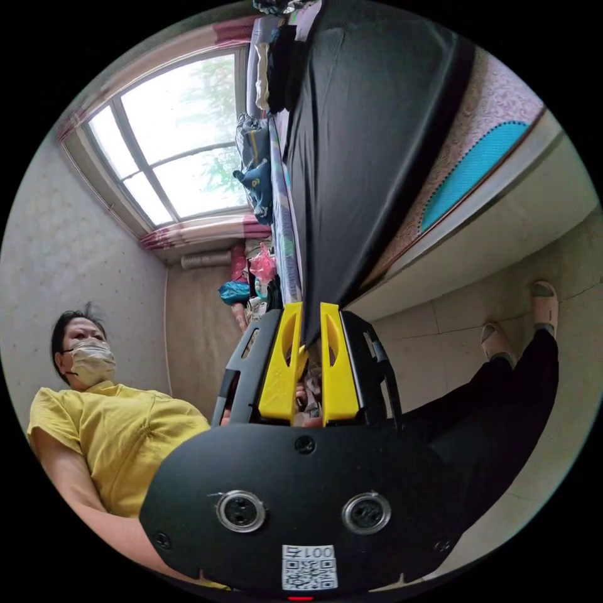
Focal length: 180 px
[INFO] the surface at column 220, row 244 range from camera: 290.2 cm
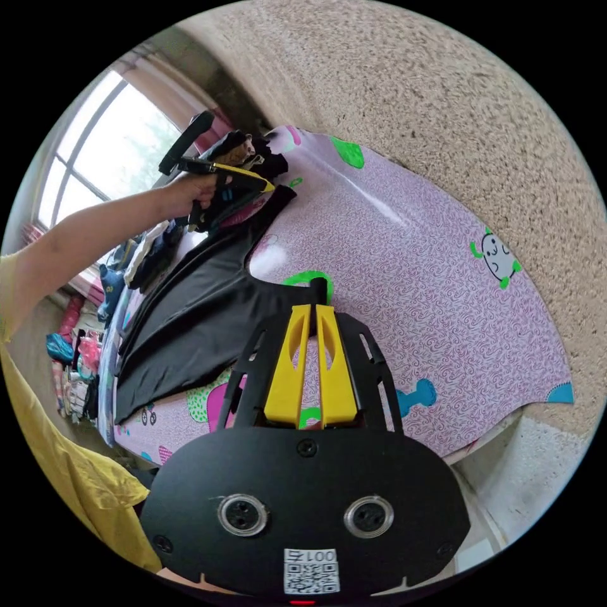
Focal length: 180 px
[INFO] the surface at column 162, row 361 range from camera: 38.2 cm
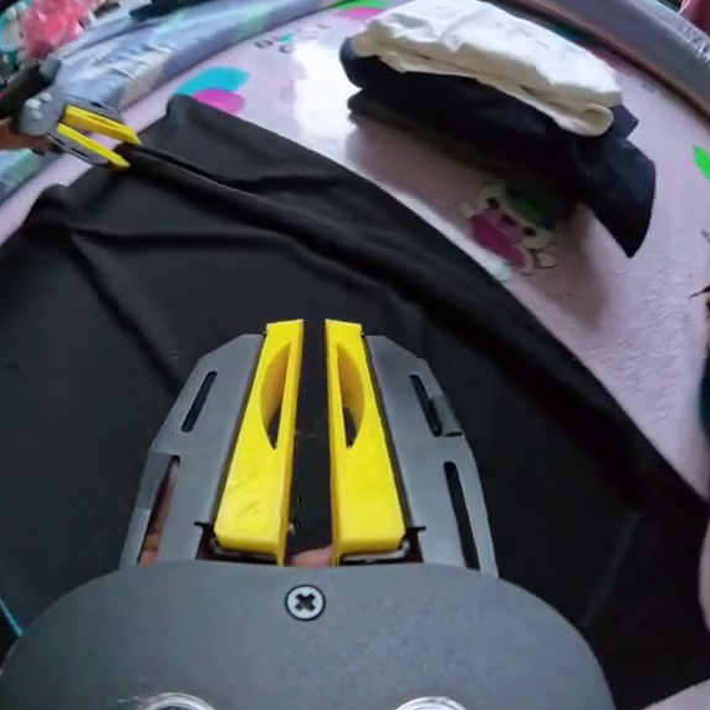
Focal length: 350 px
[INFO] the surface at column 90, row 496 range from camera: 25.1 cm
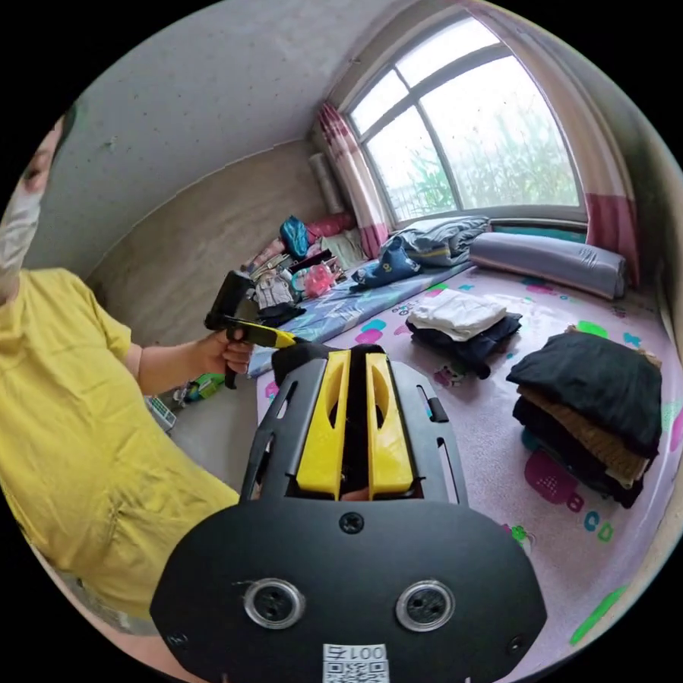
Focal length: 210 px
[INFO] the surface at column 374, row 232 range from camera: 258.4 cm
